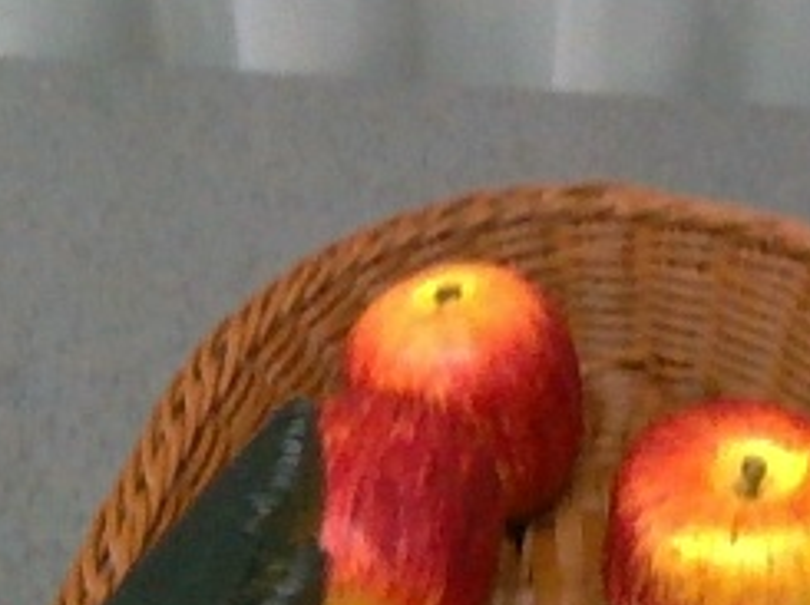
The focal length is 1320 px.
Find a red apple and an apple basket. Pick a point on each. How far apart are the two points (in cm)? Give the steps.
Red apple: at (467, 335), depth ≈ 35.6 cm
Apple basket: at (689, 295), depth ≈ 43.1 cm
Offset in the image plane ≈ 7.0 cm
Depth offset = 43.1 - 35.6 = 7.5 cm
Straight-line distance = √(offset in the image plane² + depth offset²) = √(7.0² + 7.5²) = 10.3 cm
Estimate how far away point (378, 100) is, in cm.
64.6
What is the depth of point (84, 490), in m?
0.41
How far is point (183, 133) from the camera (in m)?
0.62
